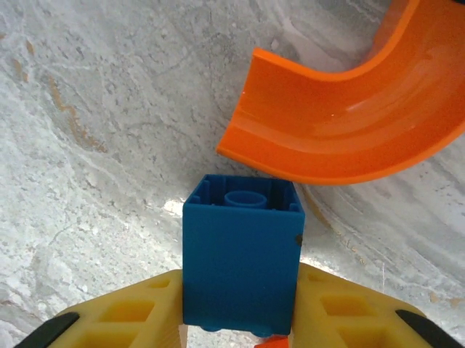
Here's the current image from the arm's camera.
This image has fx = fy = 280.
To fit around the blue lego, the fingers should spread 3.1 cm.
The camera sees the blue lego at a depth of 7.4 cm.
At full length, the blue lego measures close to 4.8 cm.
